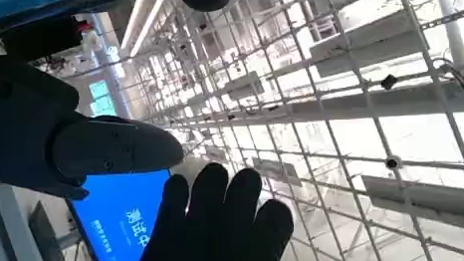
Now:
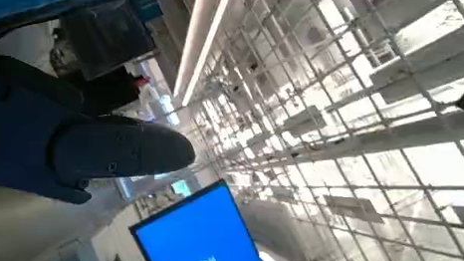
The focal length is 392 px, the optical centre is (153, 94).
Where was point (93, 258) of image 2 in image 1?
[12, 204]
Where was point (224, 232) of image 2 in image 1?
[151, 186]
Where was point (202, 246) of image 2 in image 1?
[128, 198]
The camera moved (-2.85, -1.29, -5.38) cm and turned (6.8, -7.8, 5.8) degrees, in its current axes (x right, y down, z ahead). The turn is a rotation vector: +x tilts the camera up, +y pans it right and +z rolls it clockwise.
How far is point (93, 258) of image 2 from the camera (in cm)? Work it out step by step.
Same point in image 1: (12, 204)
Lens distortion: small
Corrected for the turn = (12, 204) rotated by (-6.8, 7.8, -5.8) degrees = (79, 262)
Shift in x = 79 − 93 = -14 px
Pixels from centre = 79 − 153 = -74 px
Depth = (focal length × move right − pixels from centre × move ahead) / shift = (392 × (-2.85) − (-74) × (-5.38)) / (-14) = (-1117.2 − 398.12) / (-14) = -1515.32 / (-14) = 108.2 cm
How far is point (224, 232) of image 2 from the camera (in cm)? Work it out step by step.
Same point in image 1: (151, 186)
Lens distortion: small
Corrected for the turn = (151, 186) rotated by (-6.8, 7.8, -5.8) degrees = (218, 235)
Shift in x = 218 − 224 = -6 px, too small to triangulate
Depth ≈ 129.5 cm
